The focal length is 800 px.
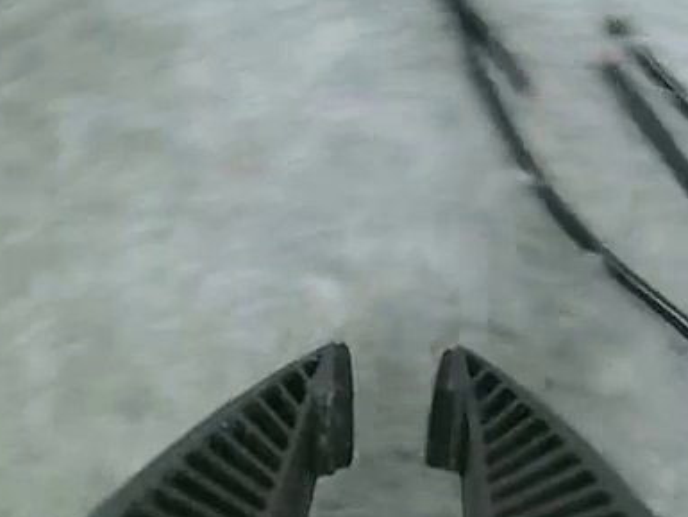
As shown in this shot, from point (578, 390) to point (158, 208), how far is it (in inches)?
4.00

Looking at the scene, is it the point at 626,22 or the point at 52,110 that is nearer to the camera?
the point at 52,110

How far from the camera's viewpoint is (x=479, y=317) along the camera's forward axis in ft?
0.597

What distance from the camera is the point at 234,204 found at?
17.9 cm

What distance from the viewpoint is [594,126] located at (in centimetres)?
20.6

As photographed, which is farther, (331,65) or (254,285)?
(331,65)

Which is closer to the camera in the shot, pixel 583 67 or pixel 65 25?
pixel 65 25

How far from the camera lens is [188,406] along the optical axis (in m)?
0.164

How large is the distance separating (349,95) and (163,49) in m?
0.043

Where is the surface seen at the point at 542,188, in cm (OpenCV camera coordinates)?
(4.9, -1.7, 19.6)

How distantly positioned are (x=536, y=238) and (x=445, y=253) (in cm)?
2.4

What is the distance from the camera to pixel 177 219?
0.175 meters

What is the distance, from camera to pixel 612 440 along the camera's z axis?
0.586ft

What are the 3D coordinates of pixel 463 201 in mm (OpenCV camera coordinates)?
(29, -14, 191)

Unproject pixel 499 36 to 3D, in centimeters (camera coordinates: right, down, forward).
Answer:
(4.1, -5.8, 20.8)

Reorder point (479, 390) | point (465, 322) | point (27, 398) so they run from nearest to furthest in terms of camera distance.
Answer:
point (479, 390), point (27, 398), point (465, 322)

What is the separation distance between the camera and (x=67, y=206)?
17.1cm

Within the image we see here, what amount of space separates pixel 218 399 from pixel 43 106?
7.3 centimetres

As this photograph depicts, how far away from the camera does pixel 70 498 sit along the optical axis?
155 mm

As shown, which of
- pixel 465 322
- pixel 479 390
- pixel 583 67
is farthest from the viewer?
pixel 583 67

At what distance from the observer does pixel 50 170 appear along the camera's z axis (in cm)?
17.3

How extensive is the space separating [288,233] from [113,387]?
0.047 meters

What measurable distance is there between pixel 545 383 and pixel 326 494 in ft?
0.181
